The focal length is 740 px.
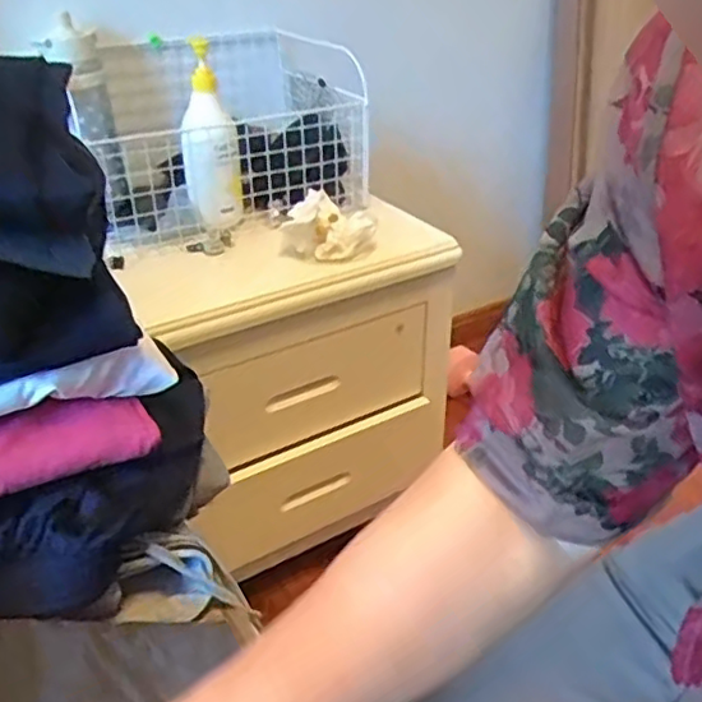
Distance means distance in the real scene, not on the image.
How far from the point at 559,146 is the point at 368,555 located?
1304 millimetres

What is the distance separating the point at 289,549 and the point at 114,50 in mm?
737

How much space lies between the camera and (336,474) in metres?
1.016

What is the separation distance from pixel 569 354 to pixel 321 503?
750mm

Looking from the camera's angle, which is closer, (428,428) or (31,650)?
(31,650)

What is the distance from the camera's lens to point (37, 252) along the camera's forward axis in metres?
0.414

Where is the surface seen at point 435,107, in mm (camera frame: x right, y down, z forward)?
(146, -419, 1282)

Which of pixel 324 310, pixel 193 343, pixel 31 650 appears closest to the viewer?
pixel 31 650

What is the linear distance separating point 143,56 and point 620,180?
3.115ft

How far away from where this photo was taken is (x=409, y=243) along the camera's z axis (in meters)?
0.946

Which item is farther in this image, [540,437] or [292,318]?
[292,318]

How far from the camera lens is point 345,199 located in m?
1.045

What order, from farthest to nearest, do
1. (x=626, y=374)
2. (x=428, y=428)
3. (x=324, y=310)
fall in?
(x=428, y=428) → (x=324, y=310) → (x=626, y=374)

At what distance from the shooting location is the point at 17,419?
472mm

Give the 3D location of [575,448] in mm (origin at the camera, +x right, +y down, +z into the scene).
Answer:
(91, 40, 304)

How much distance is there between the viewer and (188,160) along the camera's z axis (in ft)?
3.004

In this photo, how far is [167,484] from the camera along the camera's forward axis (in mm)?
534

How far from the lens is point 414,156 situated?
127.7 cm

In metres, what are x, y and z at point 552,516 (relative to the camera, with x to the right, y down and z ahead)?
(0.091, 0.075, 0.338)

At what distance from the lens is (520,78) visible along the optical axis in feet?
4.959

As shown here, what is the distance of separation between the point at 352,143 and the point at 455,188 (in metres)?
0.454

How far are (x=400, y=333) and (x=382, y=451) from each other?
17.0 cm
